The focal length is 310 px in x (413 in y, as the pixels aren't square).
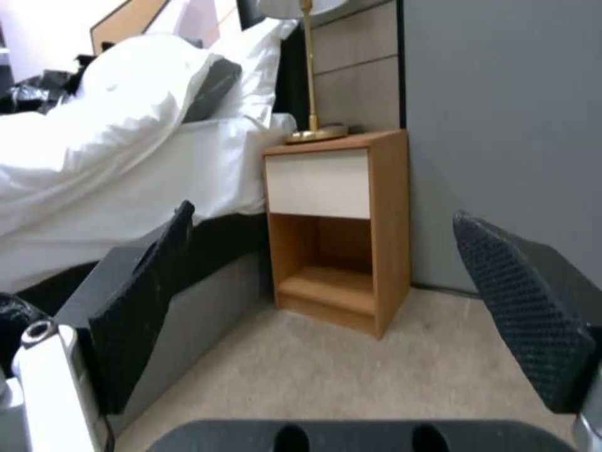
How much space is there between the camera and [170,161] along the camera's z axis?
735 mm

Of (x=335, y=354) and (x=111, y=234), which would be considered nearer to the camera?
(x=111, y=234)

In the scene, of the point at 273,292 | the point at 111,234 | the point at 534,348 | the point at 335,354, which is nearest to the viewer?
the point at 534,348

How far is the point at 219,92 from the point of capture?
0.95 m

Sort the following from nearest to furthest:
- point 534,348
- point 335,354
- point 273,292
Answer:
point 534,348 → point 335,354 → point 273,292

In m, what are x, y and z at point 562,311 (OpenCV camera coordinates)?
(0.064, 0.016, 0.074)

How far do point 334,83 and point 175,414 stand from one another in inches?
35.29

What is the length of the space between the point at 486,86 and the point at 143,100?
885 millimetres

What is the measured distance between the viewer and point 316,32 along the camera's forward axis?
1077 millimetres

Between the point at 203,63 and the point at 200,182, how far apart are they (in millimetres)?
246

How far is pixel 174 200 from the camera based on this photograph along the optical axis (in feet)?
2.46

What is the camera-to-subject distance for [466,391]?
2.135 ft

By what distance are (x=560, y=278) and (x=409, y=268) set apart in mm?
1022

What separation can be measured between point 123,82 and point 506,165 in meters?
1.04

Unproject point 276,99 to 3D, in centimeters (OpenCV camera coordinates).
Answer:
(-9.0, -35.1, 112.7)

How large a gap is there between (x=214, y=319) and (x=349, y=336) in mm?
403

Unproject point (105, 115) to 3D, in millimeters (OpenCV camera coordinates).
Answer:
(-406, -172, 630)

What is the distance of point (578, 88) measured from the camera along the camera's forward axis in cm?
72.6

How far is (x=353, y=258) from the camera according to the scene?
1.14 metres

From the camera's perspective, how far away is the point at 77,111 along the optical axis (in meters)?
0.63

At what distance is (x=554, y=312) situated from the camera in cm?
7.6

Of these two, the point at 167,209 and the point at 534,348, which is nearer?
the point at 534,348

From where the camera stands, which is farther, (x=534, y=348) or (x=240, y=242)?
(x=240, y=242)
